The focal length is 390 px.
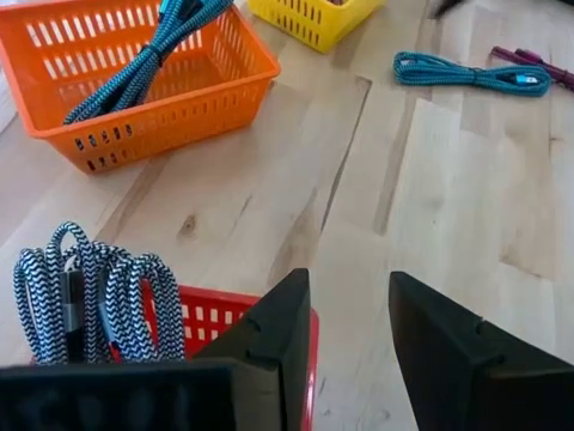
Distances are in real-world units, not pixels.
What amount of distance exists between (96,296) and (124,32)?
0.231 m

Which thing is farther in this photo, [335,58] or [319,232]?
[335,58]

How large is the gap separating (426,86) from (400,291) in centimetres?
32.3

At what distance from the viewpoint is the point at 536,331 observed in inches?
9.91

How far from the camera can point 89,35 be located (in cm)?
29.6

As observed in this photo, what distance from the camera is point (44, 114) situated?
0.256m

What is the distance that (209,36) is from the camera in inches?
13.07

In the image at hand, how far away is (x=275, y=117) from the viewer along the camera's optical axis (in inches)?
12.59

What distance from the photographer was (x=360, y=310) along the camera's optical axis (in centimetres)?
24.6

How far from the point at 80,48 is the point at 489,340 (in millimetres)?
332

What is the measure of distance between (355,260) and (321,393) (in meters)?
0.088

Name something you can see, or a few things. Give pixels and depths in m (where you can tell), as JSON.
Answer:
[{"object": "black-and-white braided USB cable", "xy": [95, 299]}, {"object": "orange basket", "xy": [187, 123], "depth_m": 0.273}, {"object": "red basket", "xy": [232, 317]}, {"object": "teal cable", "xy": [142, 66]}]

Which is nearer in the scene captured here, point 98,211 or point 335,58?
point 98,211

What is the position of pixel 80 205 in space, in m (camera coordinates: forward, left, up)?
(0.260, 0.132, 0.006)

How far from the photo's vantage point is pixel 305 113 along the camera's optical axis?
0.327 m

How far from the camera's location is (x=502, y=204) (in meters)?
0.303

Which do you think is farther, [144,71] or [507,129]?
[507,129]

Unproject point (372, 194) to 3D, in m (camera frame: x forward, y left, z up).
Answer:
(0.293, -0.066, 0.016)
